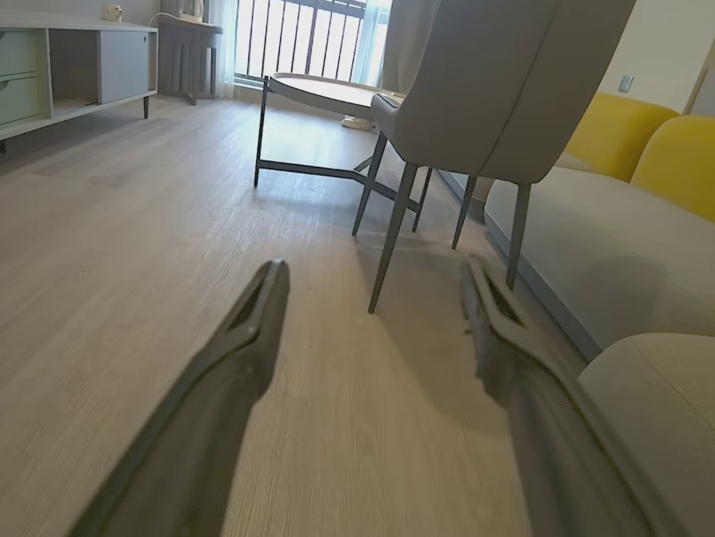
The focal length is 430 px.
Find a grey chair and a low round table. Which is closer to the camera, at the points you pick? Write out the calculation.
Grey chair: at (504, 61), depth ≈ 89.9 cm
Low round table: at (318, 92), depth ≈ 155.5 cm
Comparison: 89.9 < 155.5
Closer: grey chair
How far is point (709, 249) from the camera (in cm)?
103.3
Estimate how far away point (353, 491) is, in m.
0.680
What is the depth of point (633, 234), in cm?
106.5
